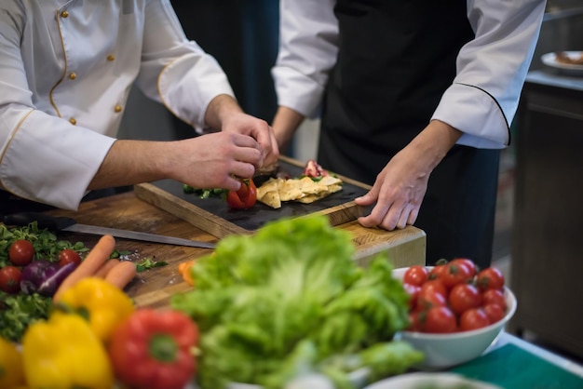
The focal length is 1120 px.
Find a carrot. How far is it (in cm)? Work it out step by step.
Pixel: (88, 263)
Edge pixels: (53, 300), (114, 238)
Size in the image = √((114 − 53)² + (300 − 238)²) = 87 px
Physical size ≈ 14.7 cm
Depth = focal length × physical size ÷ size in the image = 1120 × 14.7 ÷ 87 = 189.2 cm
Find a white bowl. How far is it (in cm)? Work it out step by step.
Pixel: (455, 341)
Edge pixels: (396, 338), (515, 311)
Size in the image = √((515 − 396)² + (338 − 311)²) = 122 px
Physical size ≈ 18.2 cm
Depth = focal length × physical size ÷ size in the image = 1120 × 18.2 ÷ 122 = 167.1 cm
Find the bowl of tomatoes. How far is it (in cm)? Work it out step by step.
Pixel: (454, 311)
Edge pixels: (399, 338), (505, 284)
Size in the image = √((505 − 399)² + (338 − 284)²) = 119 px
Physical size ≈ 18.0 cm
Depth = focal length × physical size ÷ size in the image = 1120 × 18.0 ÷ 119 = 169.4 cm
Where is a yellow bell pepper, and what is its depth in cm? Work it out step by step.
Pixel: (98, 304)
Edge pixels: (65, 290), (127, 316)
Size in the image = √((127 − 65)² + (316 − 290)²) = 67 px
Physical size ≈ 9.5 cm
Depth = focal length × physical size ÷ size in the image = 1120 × 9.5 ÷ 67 = 158.8 cm
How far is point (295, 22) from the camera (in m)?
2.799
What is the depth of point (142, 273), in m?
1.999
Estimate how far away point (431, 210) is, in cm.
254.4
